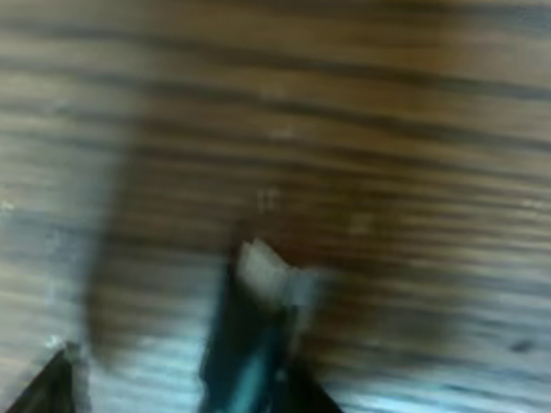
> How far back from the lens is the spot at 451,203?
Around 8 cm.
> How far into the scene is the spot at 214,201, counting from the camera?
About 9 cm from the camera.
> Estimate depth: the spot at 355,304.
9 cm or so.
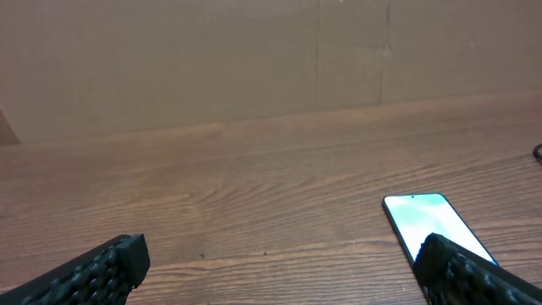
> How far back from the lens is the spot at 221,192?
Around 39 cm.
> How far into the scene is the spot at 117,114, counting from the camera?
About 58 cm from the camera.
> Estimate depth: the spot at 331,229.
32 cm or so.
